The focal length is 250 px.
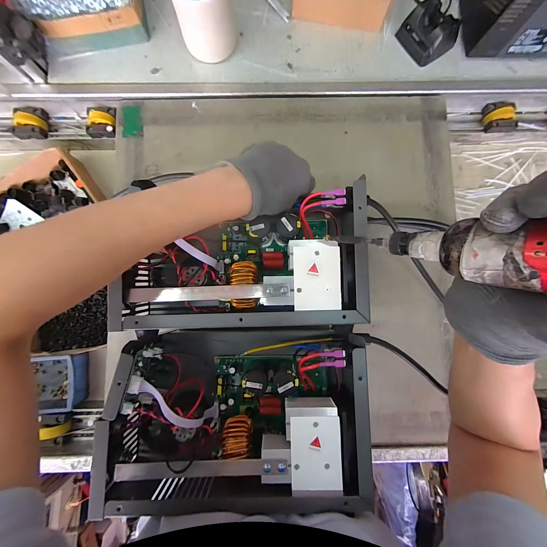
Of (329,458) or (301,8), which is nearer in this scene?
(329,458)

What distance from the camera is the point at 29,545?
0.454 feet

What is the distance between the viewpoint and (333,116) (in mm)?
449

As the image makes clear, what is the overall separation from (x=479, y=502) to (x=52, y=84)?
0.827 meters

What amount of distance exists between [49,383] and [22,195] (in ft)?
1.194

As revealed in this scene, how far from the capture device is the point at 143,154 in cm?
44.4

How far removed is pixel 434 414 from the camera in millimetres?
401

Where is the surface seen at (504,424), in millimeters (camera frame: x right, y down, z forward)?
(223, 146, 241)

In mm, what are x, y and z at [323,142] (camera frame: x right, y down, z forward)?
(91, -235, 450)

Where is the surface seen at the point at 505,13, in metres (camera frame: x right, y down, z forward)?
(0.367, -0.411, 0.395)

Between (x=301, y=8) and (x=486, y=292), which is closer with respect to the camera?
(x=486, y=292)

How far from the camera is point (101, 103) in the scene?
474 mm

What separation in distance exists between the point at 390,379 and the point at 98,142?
703 millimetres

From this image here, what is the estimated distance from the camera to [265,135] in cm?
44.9

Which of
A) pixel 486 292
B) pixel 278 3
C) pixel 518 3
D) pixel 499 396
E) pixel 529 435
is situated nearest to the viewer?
pixel 486 292

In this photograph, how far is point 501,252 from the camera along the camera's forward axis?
13.3 cm

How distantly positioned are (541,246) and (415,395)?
361 mm

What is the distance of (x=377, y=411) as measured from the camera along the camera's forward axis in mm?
399

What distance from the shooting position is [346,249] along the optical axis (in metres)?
0.277

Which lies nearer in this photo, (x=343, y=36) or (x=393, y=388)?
(x=393, y=388)

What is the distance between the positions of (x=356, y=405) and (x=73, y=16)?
2.322 ft

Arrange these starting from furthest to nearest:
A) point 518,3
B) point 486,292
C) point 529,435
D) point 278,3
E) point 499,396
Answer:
point 278,3 > point 518,3 > point 529,435 > point 499,396 > point 486,292

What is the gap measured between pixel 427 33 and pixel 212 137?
1.376ft
